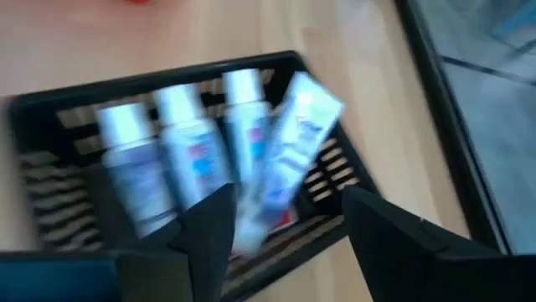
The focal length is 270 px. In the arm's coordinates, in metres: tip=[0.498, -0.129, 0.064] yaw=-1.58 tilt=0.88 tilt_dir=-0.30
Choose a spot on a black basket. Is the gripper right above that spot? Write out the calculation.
Black basket: pixel (50, 169)
Where the gripper would land: (262, 216)
Offset right in the image ≈ -0.099 m
Offset up in the image ≈ 0.013 m
Image right, in the arm's axes = (cos(yaw), sin(yaw)) = (cos(-1.58), sin(-1.58)) = (-0.009, -1.000)
Image up, in the arm's axes = (-sin(yaw), cos(yaw)) = (1.000, -0.009)
Move = offset right × image right + offset up × image up = -0.099 × (-0.009, -1.000) + 0.013 × (1.000, -0.009) = (0.014, 0.099) m
New position = tip + move = (0.498, -0.129) + (0.014, 0.099) = (0.512, -0.030) m
Length of the move = √(0.014² + 0.099²) = 0.100 m
Lined up (within 0.02 m)? 0.100 ≥ 0.02, so no
